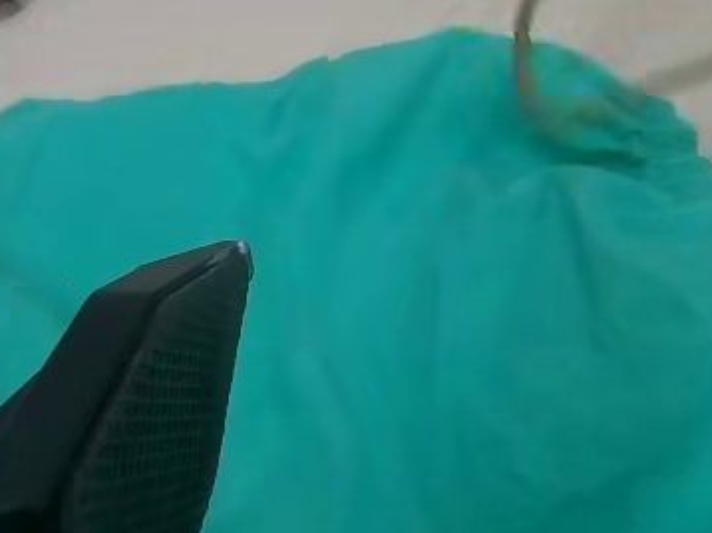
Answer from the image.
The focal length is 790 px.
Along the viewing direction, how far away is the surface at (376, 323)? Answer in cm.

24.9 centimeters

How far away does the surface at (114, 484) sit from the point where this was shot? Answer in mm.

70 millimeters

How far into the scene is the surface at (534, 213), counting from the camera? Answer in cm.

25.6 centimeters

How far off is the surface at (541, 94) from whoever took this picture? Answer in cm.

28.3 centimeters

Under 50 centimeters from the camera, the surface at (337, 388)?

Yep

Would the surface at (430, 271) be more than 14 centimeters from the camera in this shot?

Yep

